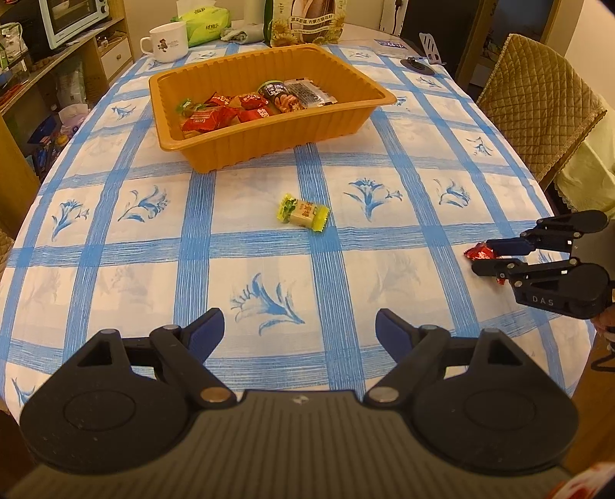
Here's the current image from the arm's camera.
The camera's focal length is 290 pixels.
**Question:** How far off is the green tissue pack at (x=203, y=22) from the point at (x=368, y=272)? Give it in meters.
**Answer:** 0.693 meters

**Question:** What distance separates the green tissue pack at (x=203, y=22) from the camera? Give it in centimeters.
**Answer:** 51.8 centimeters

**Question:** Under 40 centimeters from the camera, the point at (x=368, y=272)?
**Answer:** yes

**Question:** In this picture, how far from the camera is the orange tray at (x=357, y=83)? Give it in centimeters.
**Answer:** 34.2 centimeters

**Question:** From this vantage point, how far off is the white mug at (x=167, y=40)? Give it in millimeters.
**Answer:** 443 millimeters

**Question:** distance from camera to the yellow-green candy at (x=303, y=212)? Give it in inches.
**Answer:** 10.4 inches

